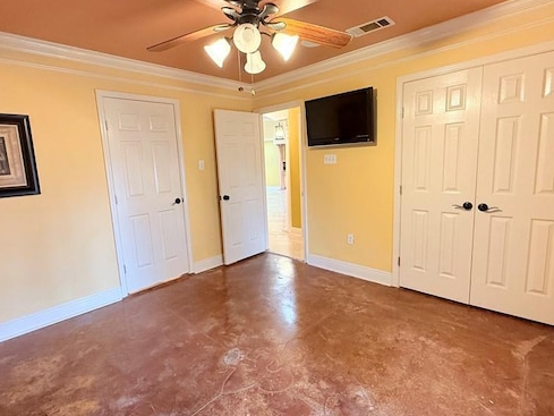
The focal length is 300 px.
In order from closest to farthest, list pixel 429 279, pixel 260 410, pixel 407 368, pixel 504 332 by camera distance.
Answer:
pixel 260 410
pixel 407 368
pixel 504 332
pixel 429 279

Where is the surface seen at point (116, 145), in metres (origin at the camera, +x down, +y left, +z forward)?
(-0.62, 1.61, 2.94)

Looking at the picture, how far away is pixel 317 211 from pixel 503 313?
6.39ft

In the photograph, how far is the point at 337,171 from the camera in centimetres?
348

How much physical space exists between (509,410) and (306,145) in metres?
2.81

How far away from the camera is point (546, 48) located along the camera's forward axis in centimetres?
219

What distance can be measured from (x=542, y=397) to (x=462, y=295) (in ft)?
3.52

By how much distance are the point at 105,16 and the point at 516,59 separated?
2.94m

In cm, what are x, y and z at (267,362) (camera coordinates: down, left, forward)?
(105, 7, 209)

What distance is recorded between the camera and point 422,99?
2.78 meters

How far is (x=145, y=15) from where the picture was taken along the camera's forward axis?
2041 millimetres

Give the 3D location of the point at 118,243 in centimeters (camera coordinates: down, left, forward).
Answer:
(36, 164, 304)

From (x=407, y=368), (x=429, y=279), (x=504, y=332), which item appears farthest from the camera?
(x=429, y=279)

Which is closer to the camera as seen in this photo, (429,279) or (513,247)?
(513,247)

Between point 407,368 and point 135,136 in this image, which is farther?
point 135,136

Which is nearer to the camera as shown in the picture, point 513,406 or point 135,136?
point 513,406

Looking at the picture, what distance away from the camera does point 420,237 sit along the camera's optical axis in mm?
2973

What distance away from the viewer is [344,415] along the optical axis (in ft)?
5.46

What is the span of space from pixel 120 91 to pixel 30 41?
2.56 feet

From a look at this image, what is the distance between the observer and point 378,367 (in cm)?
203

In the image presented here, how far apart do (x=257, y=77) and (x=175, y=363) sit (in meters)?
3.31

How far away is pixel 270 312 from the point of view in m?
2.77

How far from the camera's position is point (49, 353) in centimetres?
222
